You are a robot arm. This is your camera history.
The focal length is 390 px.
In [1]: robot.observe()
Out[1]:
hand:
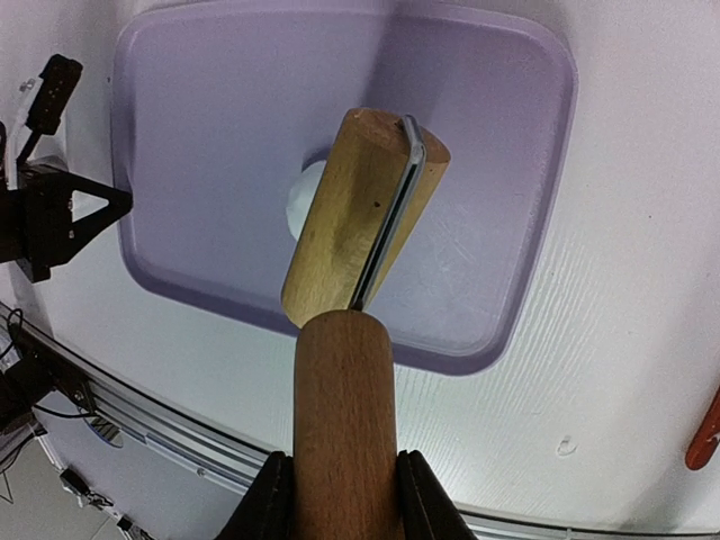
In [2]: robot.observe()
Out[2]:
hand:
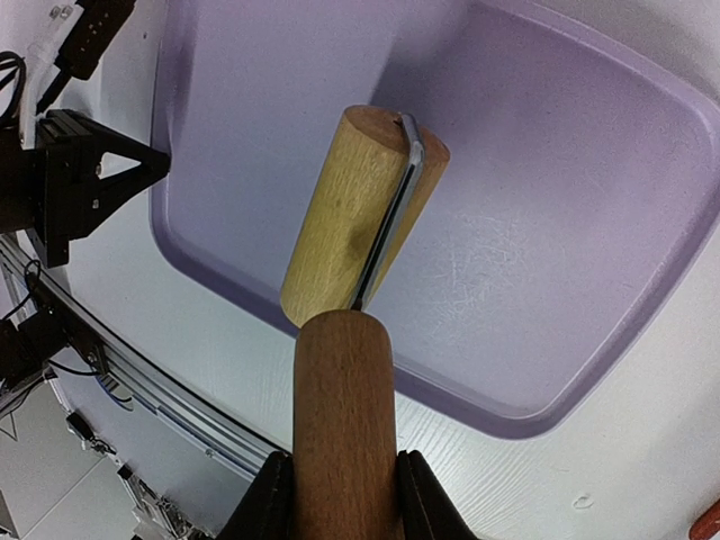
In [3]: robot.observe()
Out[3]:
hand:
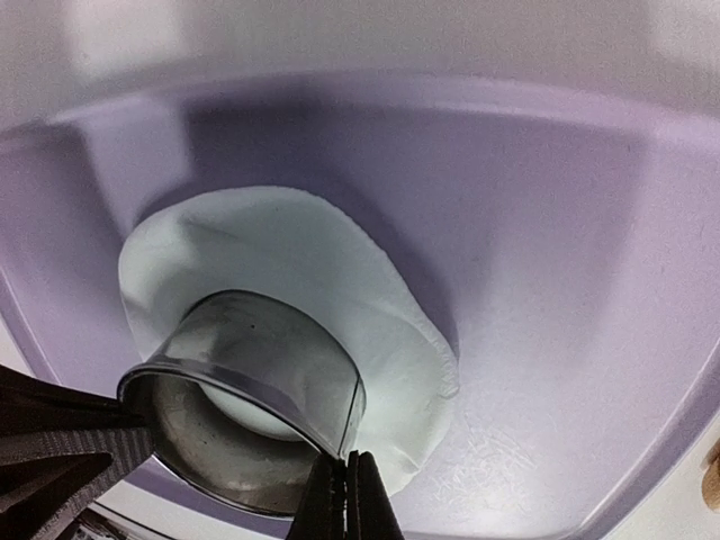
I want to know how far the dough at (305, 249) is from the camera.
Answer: 9.2 centimetres
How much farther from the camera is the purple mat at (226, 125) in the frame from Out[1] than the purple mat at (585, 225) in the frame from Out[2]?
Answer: 7.6 centimetres
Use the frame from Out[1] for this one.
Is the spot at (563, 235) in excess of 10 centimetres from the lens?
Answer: yep
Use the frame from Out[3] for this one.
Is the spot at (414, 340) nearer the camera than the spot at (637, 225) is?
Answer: nope
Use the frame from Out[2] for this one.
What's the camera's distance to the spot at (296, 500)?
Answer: 7.5 centimetres
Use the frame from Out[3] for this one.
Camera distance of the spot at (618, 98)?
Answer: 6.1 centimetres
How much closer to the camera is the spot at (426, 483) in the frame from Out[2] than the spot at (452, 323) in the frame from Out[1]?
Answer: 17.5 centimetres
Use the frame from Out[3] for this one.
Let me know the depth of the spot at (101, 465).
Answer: 8.6 centimetres
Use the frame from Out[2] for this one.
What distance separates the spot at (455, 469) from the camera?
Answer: 26.8 centimetres
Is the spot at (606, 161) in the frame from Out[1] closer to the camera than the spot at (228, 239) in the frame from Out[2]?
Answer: yep
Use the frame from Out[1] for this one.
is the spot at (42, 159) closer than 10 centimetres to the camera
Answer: nope
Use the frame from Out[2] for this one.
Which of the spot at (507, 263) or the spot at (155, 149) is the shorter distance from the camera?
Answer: the spot at (507, 263)
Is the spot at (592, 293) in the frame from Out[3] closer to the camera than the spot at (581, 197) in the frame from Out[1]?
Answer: yep
